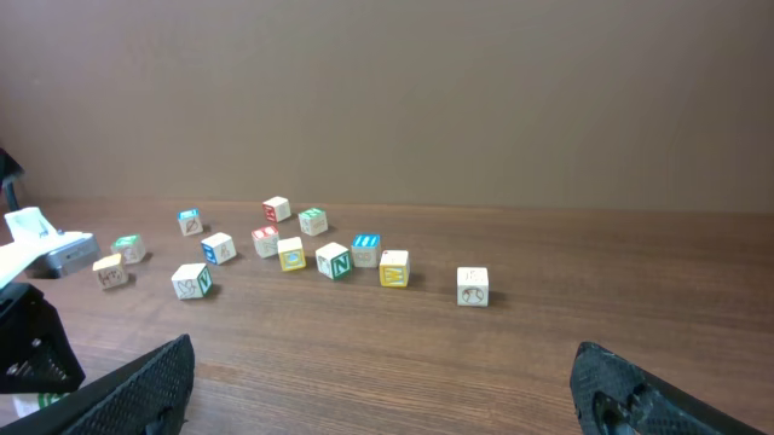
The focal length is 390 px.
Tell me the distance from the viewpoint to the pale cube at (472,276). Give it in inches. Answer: 16in
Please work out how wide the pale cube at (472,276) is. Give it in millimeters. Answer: 30mm
